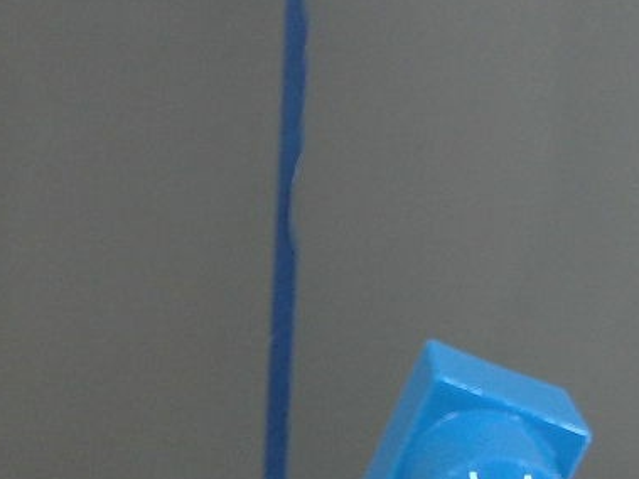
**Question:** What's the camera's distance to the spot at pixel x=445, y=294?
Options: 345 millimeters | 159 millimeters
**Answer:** 345 millimeters

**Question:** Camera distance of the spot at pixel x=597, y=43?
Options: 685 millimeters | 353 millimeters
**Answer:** 353 millimeters

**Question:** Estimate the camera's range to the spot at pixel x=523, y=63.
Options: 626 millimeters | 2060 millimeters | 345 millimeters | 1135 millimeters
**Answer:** 345 millimeters

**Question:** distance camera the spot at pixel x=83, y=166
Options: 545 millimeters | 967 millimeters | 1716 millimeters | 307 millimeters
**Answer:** 307 millimeters

